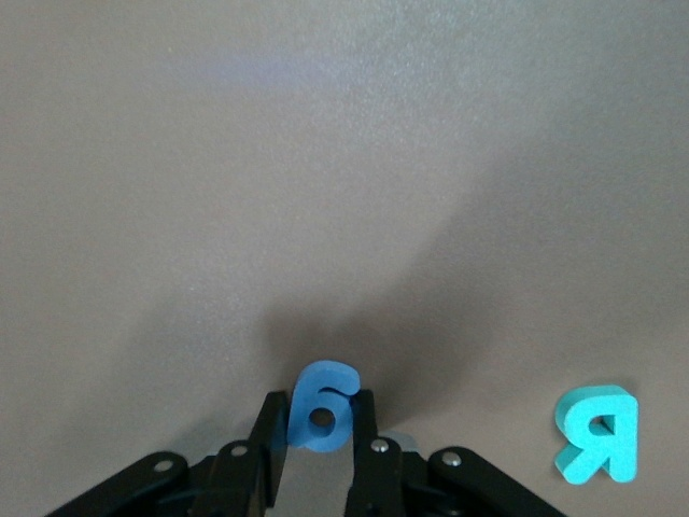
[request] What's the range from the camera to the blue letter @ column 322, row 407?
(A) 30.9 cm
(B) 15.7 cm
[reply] B
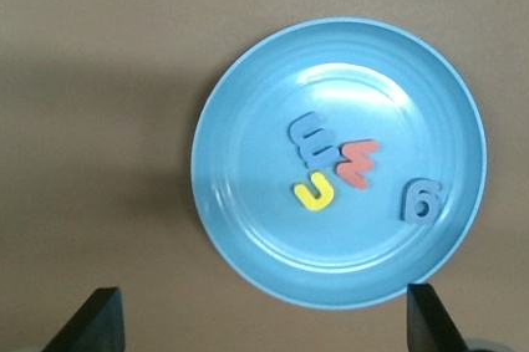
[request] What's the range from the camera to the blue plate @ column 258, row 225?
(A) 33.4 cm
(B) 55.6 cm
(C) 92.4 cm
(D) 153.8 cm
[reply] A
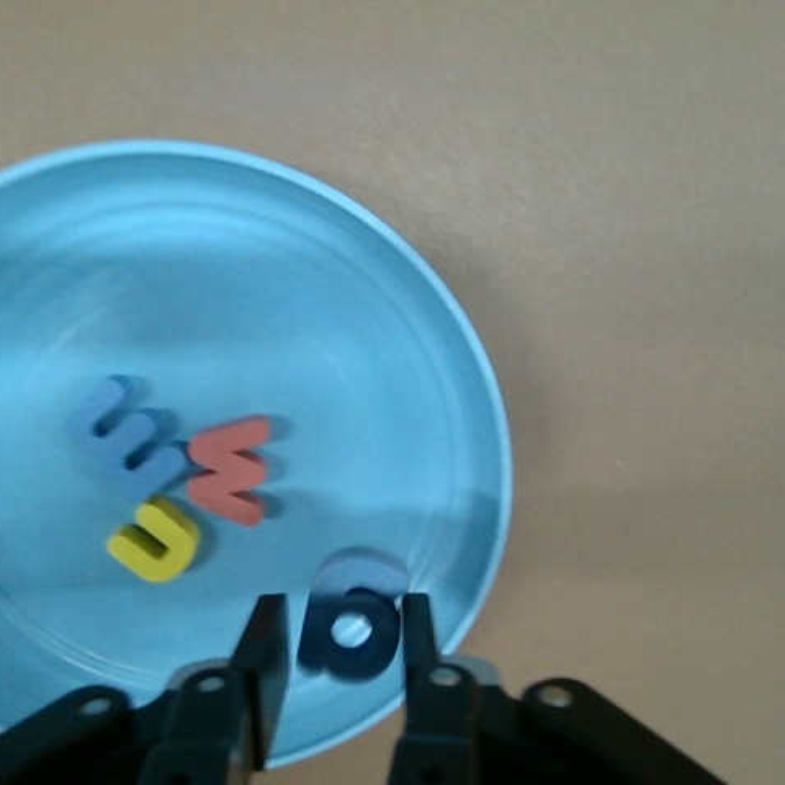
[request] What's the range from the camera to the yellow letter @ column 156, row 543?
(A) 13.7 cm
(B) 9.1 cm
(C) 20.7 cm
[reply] C
